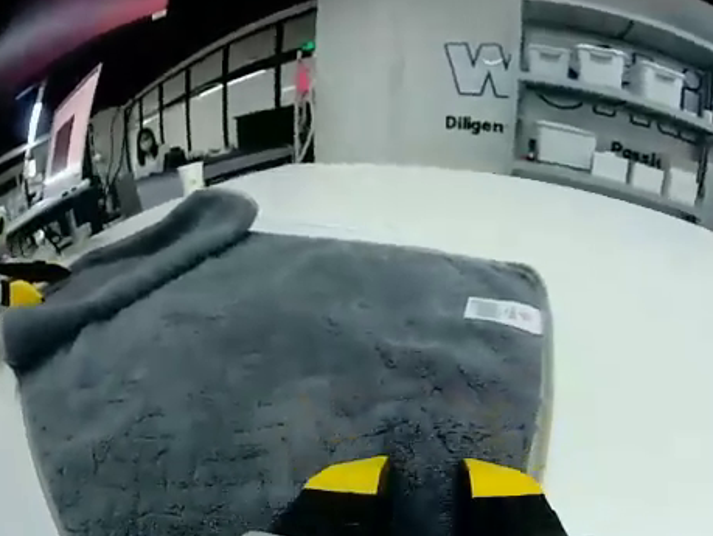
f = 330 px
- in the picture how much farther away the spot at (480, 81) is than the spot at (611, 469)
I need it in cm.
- 203.7 cm
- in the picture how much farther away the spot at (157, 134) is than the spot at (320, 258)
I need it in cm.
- 469.4 cm
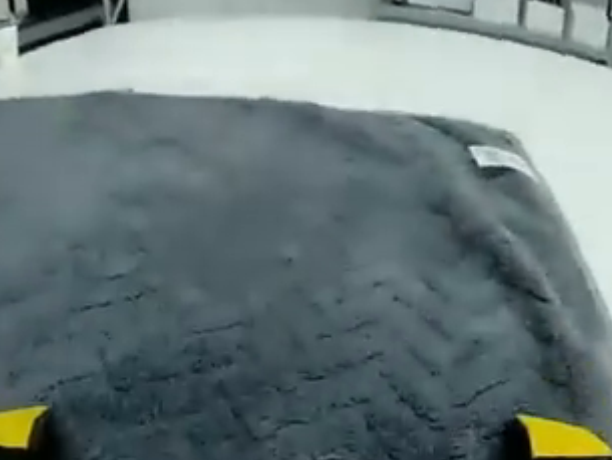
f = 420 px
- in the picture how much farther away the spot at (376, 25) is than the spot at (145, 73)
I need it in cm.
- 40.0 cm
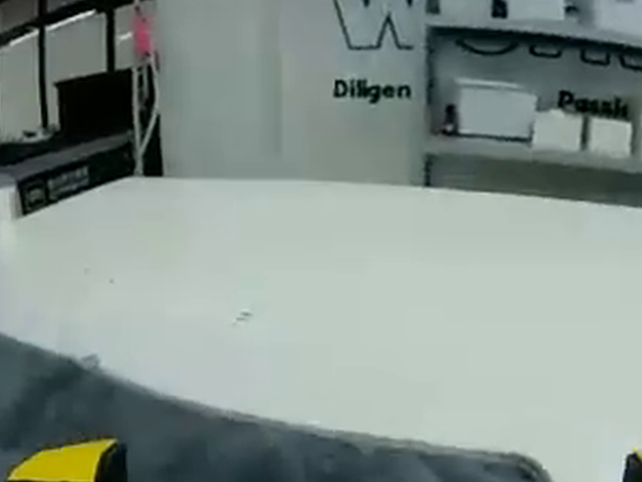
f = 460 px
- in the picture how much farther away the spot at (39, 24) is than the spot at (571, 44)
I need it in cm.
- 153.7 cm
